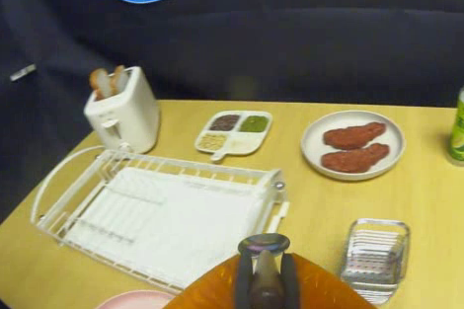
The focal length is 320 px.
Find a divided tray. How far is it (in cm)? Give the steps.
Location: (234, 132)
Endpoints: (198, 136), (266, 136)
Apparent span = 266 - 198 = 68 px
Real span ~ 16.2 cm
Depth = focal length * real span / apparent span = 320 * 16.2 / 68 = 76.2 cm
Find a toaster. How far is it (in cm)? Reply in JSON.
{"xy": [121, 113], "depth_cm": 64.9}
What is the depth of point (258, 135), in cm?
71.2
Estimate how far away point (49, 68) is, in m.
0.98
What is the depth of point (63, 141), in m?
1.13
